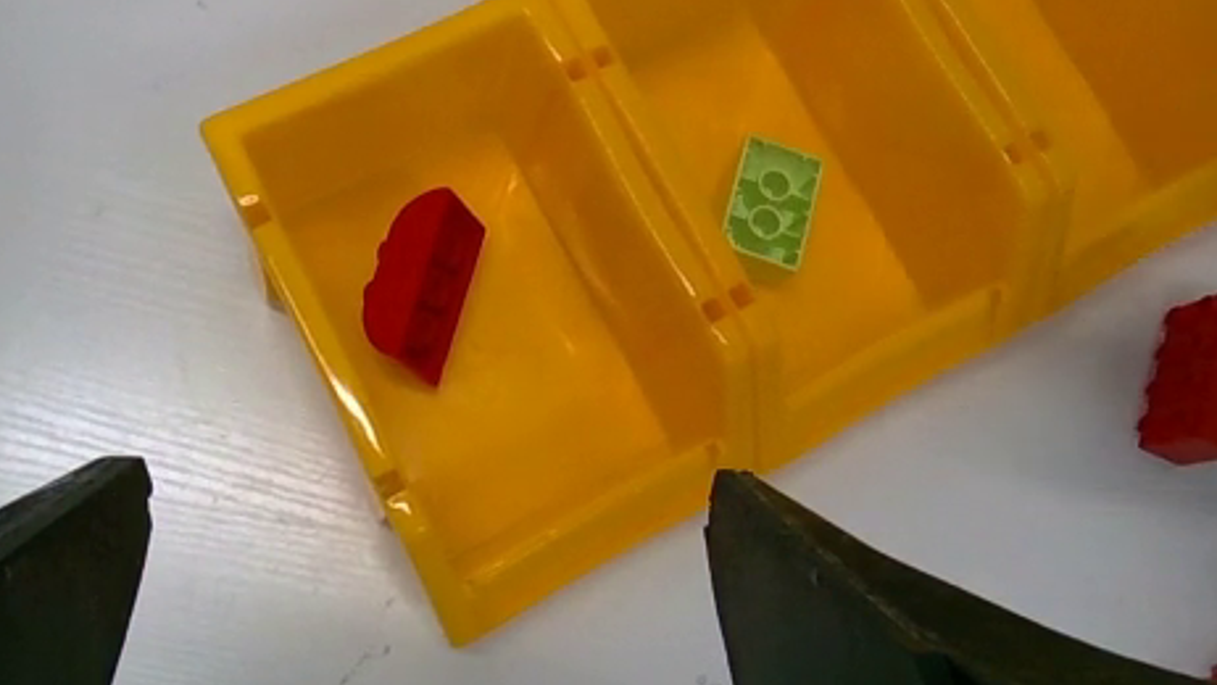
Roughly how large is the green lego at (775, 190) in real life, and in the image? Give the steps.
True size ~ 4.5 cm
Opposite edges: (758, 260), (786, 147)
Apparent size = sqrt((786 - 758)**2 + (260 - 147)**2) = 116 px
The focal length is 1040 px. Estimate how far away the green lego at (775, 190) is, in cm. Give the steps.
Distance from the camera = focal length * true size / apparent size = 1040 * 4.5 / 116 = 40.3 cm
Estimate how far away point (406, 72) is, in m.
0.325
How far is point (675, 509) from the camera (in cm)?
34.7
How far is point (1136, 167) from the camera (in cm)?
42.9
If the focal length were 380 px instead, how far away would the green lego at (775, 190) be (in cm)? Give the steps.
Distance from the camera = focal length * true size / apparent size = 380 * 4.5 / 116 = 14.7 cm
